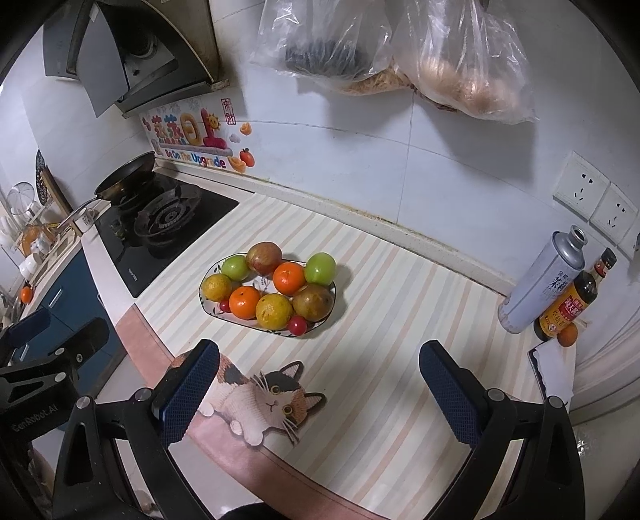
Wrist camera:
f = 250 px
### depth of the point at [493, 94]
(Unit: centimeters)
15.6

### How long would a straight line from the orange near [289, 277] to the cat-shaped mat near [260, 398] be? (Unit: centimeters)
21.4

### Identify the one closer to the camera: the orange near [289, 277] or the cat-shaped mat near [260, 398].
cat-shaped mat

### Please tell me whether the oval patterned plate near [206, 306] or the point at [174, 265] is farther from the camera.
point at [174, 265]

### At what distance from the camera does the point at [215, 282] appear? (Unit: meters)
0.430

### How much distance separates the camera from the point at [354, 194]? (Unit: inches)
20.4

